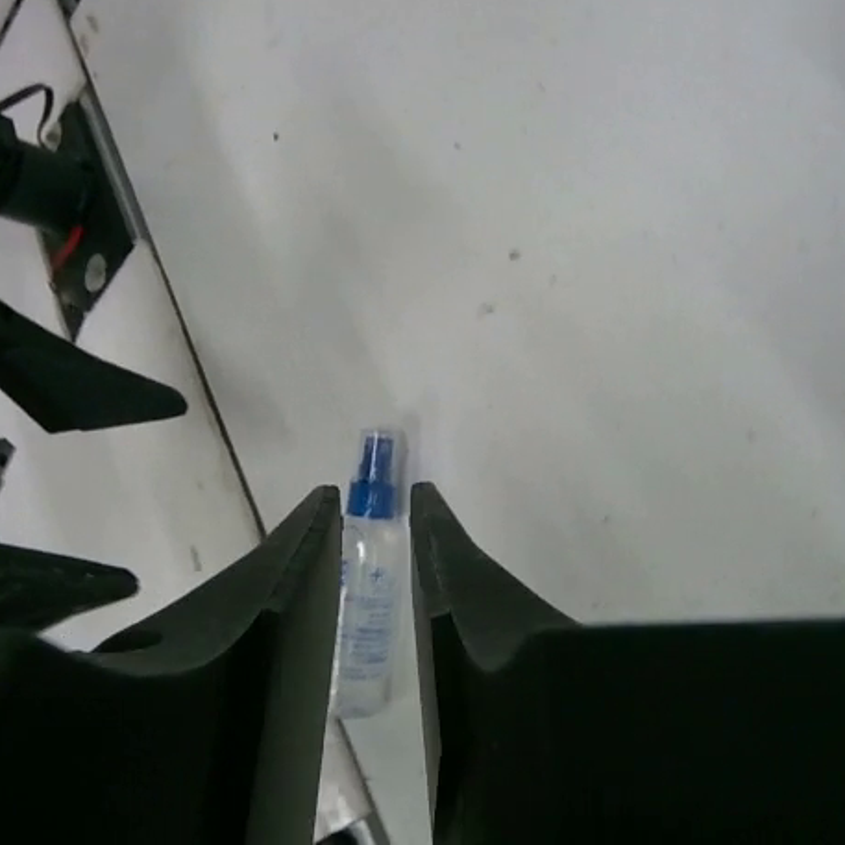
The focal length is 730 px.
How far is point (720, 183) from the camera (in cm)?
26.6
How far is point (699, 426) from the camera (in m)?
0.262
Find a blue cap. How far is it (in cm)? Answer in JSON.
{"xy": [374, 485], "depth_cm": 33.7}
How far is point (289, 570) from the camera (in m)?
0.103
